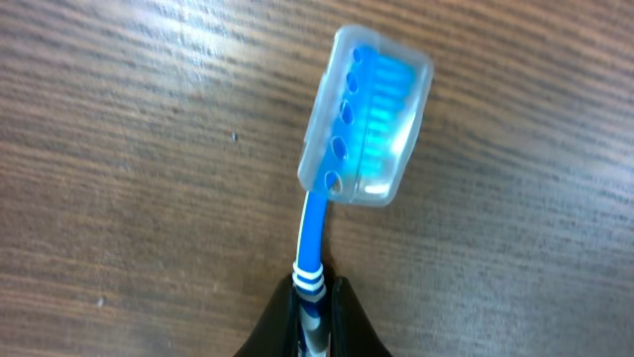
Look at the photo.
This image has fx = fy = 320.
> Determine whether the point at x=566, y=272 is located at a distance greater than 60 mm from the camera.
yes
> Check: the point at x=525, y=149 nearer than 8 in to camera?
yes
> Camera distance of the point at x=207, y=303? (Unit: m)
0.099 m
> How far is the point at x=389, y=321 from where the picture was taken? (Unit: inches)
4.0 in
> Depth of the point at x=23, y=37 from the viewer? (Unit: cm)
7.7 cm
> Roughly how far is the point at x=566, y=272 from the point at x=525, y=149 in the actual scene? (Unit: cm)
4.2 cm
